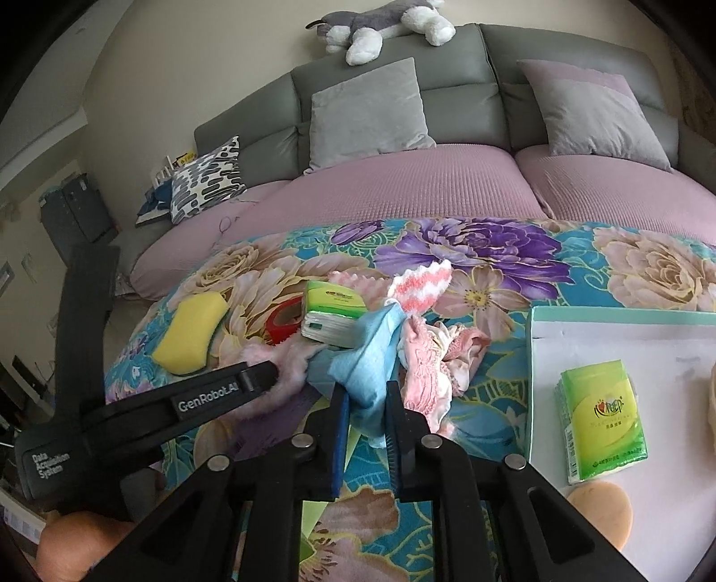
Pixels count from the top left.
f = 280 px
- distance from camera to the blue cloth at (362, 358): 10.8 cm
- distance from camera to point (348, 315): 17.0 cm
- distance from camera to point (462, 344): 16.3 cm
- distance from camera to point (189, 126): 119.6 cm
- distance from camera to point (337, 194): 51.2 cm
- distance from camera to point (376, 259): 29.8 cm
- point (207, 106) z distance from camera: 110.4 cm
